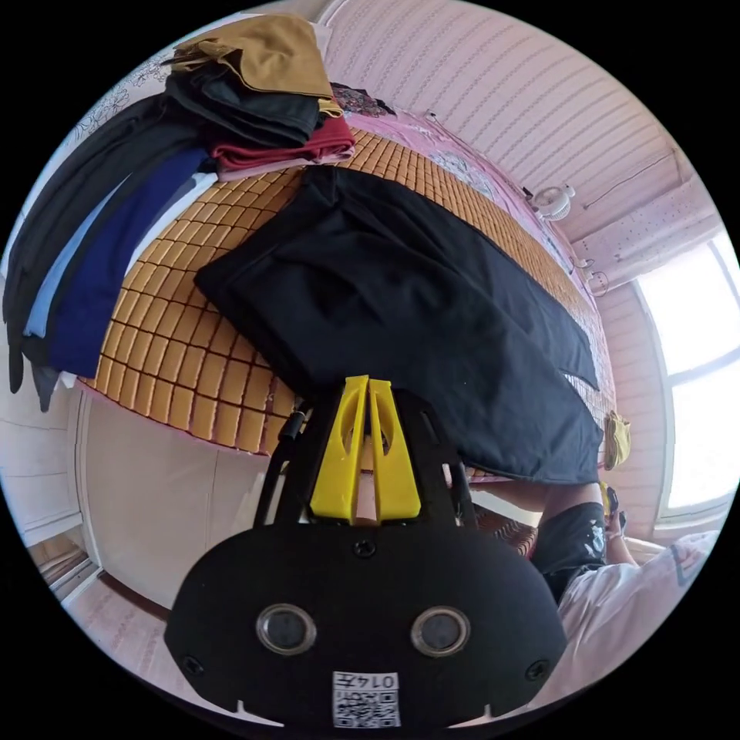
**What's nearer the camera in this picture, the spot at (200, 330) or the spot at (415, 186)? Answer in a sentence.**
Between the spot at (415, 186) and the spot at (200, 330), the nearer to the camera turns out to be the spot at (200, 330).

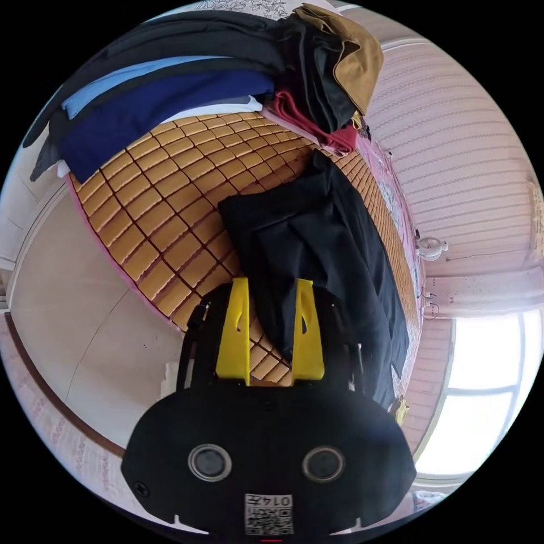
**What's nearer the camera in this picture, the spot at (367, 186) or the spot at (320, 157)? Answer in a sentence.**
Between the spot at (320, 157) and the spot at (367, 186), the nearer to the camera turns out to be the spot at (320, 157).

